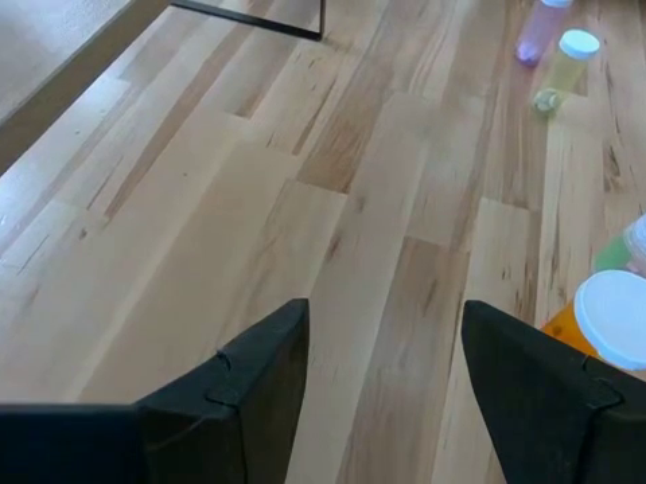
How far away does the point at 246,257 sit from the point where this was shot? [cm] Answer in a sentence.
Answer:
Seen from the camera, the point at 246,257 lies at a depth of 26.7 cm.
Guess how far the orange bottle at pixel 614,323 is from the lens. [cm] Answer in a sentence.
Answer:
As far as I can tell, the orange bottle at pixel 614,323 is 17.9 cm from the camera.
depth of the point at 509,88
[cm] Answer in a sentence.
Answer:
The distance between the lens and the point at 509,88 is 36.0 cm.
Please report the distance between the lens and the point at 162,81. [cm] Answer in a sentence.
Answer:
Along the camera's viewing axis, the point at 162,81 is 35.1 cm out.
What's the range from the camera to the point at 518,218? [cm] Answer in a sentence.
Answer:
From the viewpoint of this photo, the point at 518,218 is 28.7 cm away.
whats closer to the camera the point at 329,93 or the point at 509,447
Answer in a sentence.
Answer:
Out of the point at 329,93 and the point at 509,447, closest to the camera is the point at 509,447.
What distance is the point at 490,387 from the camera at? [cm] Answer in a sentence.
Answer:
Along the camera's viewing axis, the point at 490,387 is 8.7 cm out.
